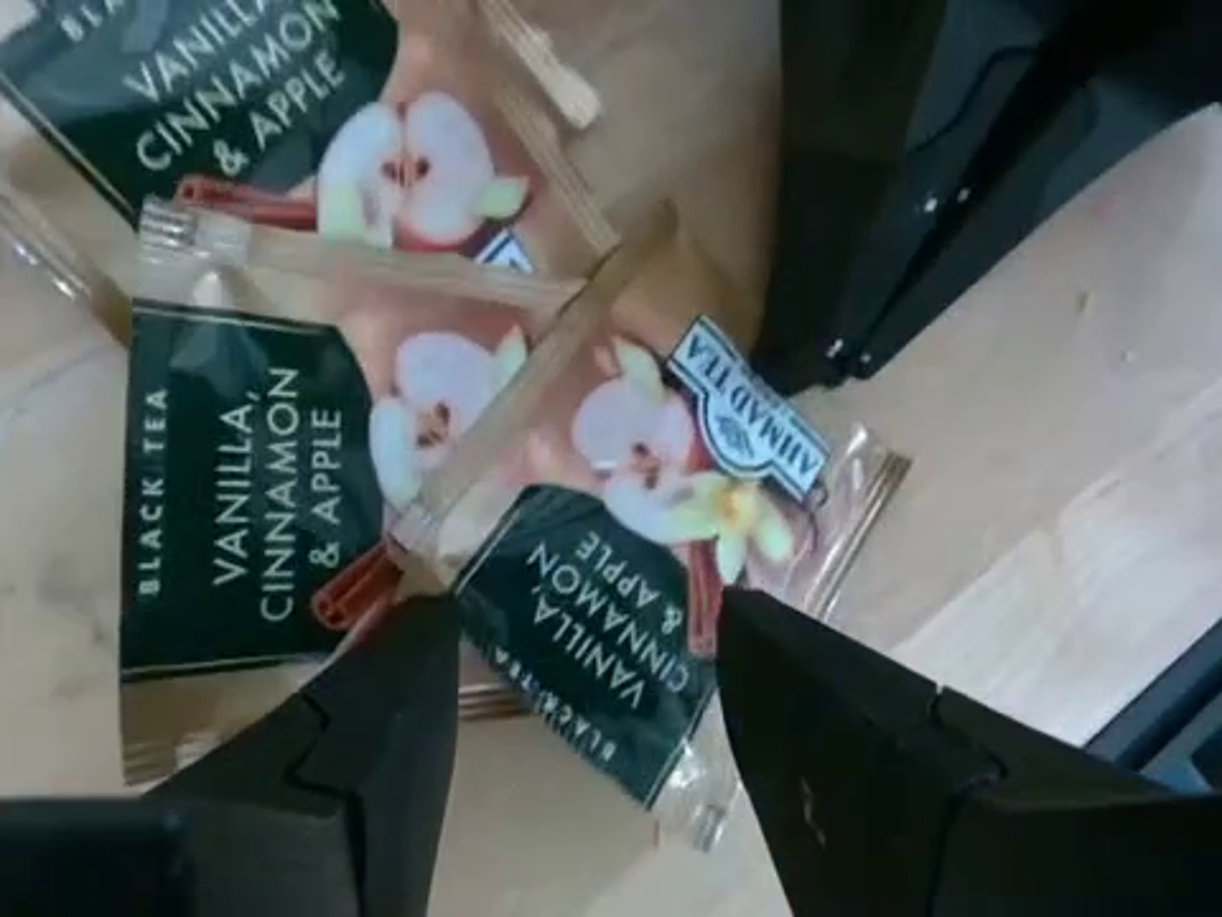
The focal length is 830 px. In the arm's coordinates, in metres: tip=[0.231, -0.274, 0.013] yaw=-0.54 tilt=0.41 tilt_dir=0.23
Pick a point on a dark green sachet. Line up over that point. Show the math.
Dark green sachet: at (614, 612)
Where the gripper would land: (568, 602)
Gap right in the image ~ 0.007 m
Gap up in the image ~ -0.002 m
Image right, in the arm's axes = (cos(yaw), sin(yaw)) = (cos(-0.54), sin(-0.54)) = (0.858, -0.514)
Image up, in the arm's axes = (-sin(yaw), cos(yaw)) = (0.514, 0.858)
Move = gap right * image right + gap up * image up = 0.007 * (0.858, -0.514) + (-0.002) * (0.514, 0.858) = (0.005, -0.005) m
Target = tip + move = (0.231, -0.274) + (0.005, -0.005) = (0.236, -0.279) m
Length of the move = sqrt(0.005**2 + (-0.005)**2) = 0.007 m
Lined up before moving (within 0.02 m)? 0.007 < 0.02, so yes
